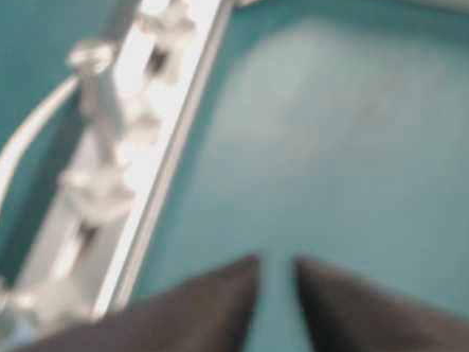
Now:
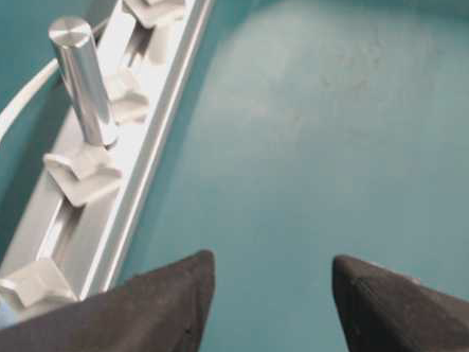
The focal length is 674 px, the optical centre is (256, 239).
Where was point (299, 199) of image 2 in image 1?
[309, 218]
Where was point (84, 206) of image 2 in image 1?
[98, 223]
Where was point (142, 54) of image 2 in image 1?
[157, 76]
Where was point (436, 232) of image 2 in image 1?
[446, 251]
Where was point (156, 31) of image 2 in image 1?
[170, 55]
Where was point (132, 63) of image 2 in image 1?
[149, 84]
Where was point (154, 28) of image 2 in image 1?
[167, 53]
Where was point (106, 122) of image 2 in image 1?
[121, 143]
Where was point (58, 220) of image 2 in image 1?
[74, 237]
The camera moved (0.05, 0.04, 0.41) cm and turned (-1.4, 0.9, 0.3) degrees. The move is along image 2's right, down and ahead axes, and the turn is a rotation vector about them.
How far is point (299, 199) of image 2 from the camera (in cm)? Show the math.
In image 1: (309, 218)
Lens distortion: small
Corrected for the turn = (309, 218) rotated by (1.4, -0.9, -0.3) degrees = (298, 201)
Shift in y = 201 - 199 = 2 px, too small to triangulate
Estimated depth ~ 26.8 cm
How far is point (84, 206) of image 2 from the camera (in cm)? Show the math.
In image 1: (98, 223)
Lens distortion: small
Corrected for the turn = (98, 223) rotated by (1.4, -0.9, -0.3) degrees = (87, 207)
Shift in x = 87 - 84 = 3 px, too small to triangulate
Estimated depth ~ 23.2 cm
